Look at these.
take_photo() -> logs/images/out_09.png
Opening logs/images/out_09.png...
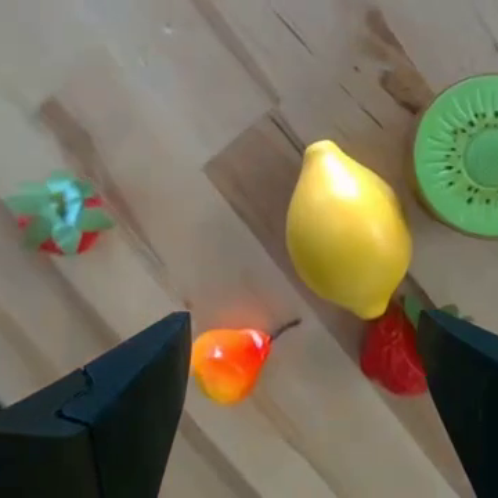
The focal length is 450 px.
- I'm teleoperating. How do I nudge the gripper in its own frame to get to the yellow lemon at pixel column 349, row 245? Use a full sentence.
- Measured from the fingertips in the gripper frame, the yellow lemon at pixel column 349, row 245 lies 0.015 m right, 0.006 m up and 0.040 m forward.
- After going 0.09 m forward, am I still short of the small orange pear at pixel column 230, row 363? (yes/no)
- No.
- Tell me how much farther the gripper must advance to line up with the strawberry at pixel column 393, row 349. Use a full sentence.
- Counting only the direction the gripper points, the strawberry at pixel column 393, row 349 is ahead of the jaw tips by 0.042 m.
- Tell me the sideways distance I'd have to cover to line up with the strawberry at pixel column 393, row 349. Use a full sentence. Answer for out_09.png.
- The side offset from the fingertips to the strawberry at pixel column 393, row 349 works out to 0.034 m right.
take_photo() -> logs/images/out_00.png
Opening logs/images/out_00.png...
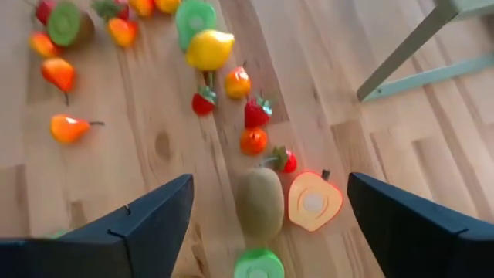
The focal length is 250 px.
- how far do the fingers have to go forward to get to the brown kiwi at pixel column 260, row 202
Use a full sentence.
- Along the tool axis, the brown kiwi at pixel column 260, row 202 sits beyond the tool tip by 0.105 m.
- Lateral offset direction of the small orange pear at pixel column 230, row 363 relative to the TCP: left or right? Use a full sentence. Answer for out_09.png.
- To grasp the small orange pear at pixel column 230, row 363, the jaws have to slide left.
